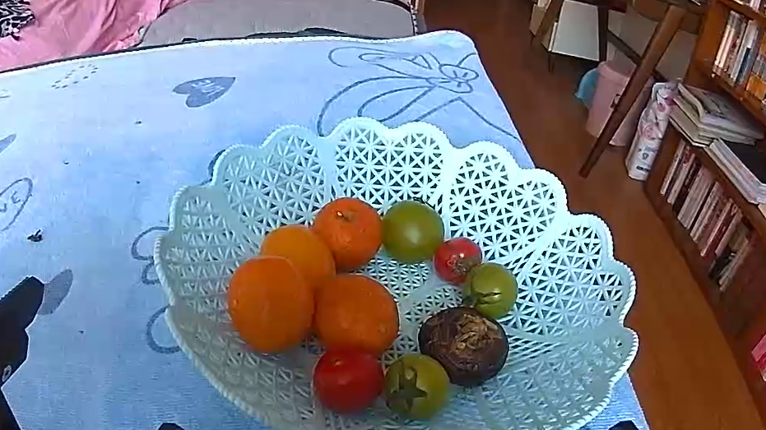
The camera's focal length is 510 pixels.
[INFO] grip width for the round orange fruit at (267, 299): 3.7 cm.
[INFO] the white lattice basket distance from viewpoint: 22.5 cm.
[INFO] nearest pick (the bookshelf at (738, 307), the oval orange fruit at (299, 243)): The oval orange fruit.
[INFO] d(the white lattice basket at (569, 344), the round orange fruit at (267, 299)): 13.7 cm.
